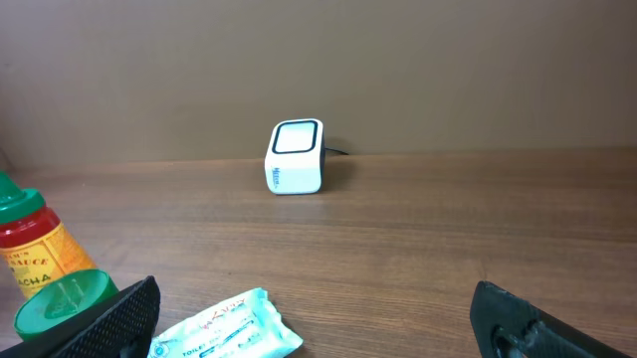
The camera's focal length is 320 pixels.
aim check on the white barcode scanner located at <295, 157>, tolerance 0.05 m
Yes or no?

no

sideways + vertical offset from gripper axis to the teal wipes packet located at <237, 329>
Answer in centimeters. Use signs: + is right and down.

(-6.6, 15.7)

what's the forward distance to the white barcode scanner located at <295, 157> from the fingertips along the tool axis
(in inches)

15.6

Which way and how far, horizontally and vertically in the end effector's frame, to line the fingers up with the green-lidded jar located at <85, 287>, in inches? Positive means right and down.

(-7.4, 4.6)

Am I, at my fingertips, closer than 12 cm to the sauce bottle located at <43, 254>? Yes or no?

no

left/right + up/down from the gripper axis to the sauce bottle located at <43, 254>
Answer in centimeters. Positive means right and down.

(-23.8, 10.5)

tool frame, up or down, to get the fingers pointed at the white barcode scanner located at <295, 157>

down

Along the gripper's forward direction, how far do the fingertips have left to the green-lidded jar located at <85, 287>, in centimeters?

12.5

